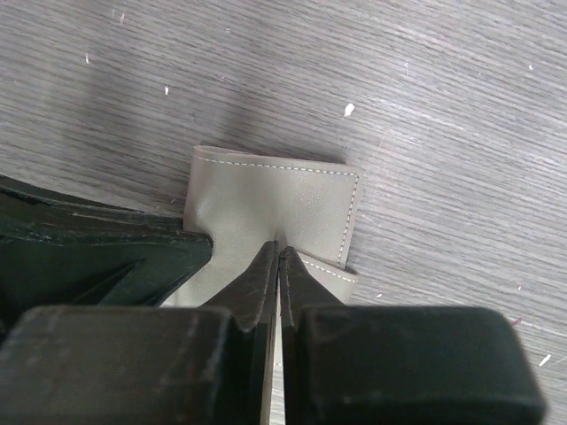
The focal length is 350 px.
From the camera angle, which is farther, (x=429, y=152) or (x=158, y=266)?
(x=429, y=152)

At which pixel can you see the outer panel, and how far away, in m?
(275, 199), 0.145 m

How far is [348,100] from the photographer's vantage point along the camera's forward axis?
0.153 meters

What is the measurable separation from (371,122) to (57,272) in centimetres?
13.2

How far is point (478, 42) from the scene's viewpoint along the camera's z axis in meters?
0.147

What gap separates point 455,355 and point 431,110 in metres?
0.145

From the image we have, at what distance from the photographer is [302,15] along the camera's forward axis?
14.2 cm

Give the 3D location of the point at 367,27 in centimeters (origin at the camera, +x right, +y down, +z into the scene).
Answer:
(3.5, -7.8, 14.4)

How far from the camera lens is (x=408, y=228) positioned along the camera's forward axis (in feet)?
0.565

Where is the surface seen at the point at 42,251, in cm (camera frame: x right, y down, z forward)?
(-6.5, 1.0, 9.2)

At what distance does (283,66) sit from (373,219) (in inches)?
3.23

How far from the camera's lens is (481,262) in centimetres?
17.9

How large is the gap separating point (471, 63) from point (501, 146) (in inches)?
1.63

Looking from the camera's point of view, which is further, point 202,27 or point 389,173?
point 389,173

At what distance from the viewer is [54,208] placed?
0.340 feet

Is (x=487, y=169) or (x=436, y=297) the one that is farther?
(x=436, y=297)

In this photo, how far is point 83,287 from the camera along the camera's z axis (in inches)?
4.27

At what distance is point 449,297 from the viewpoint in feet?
0.606
